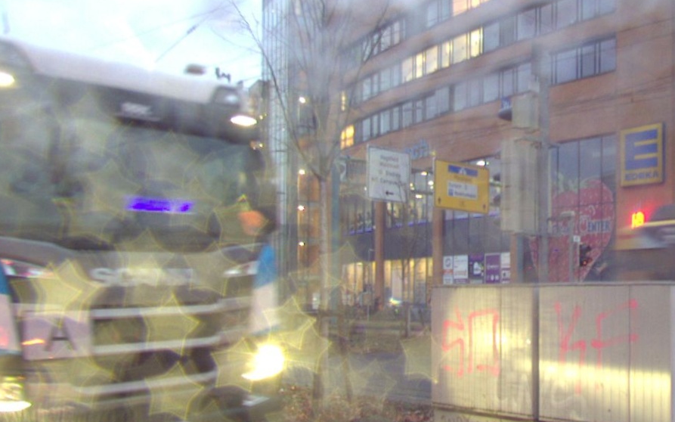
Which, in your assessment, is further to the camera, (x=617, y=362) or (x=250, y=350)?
(x=250, y=350)

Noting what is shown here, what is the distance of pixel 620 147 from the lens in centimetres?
3895

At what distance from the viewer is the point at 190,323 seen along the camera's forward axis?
5699 millimetres

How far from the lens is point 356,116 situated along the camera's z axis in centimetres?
863

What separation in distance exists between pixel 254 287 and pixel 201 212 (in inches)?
27.0

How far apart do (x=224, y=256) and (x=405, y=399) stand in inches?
243

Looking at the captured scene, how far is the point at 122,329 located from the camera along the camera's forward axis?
5.37m

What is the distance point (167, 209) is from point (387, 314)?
158ft

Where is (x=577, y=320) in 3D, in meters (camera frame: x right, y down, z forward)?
(1.82, 0.80, 5.52)

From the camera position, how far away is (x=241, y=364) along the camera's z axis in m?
6.15

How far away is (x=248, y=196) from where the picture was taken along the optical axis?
653cm

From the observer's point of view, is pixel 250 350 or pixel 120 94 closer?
pixel 120 94

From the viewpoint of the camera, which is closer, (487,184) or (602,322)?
(602,322)

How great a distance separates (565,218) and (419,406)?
11.4 feet

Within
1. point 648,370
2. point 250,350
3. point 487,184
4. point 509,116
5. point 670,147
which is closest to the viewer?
point 648,370

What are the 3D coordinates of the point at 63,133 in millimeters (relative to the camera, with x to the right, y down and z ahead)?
(-2374, -644, 7199)

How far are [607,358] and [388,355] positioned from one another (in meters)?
16.5

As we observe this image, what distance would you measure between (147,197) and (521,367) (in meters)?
3.46

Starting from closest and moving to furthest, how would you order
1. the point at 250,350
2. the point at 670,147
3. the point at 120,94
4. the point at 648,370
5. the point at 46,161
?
the point at 648,370
the point at 120,94
the point at 250,350
the point at 46,161
the point at 670,147

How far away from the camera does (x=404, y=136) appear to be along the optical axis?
55567 mm

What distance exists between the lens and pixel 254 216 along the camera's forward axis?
658 cm

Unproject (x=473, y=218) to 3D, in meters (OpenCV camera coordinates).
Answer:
(6.23, 0.30, 33.99)

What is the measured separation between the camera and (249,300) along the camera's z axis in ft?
20.0
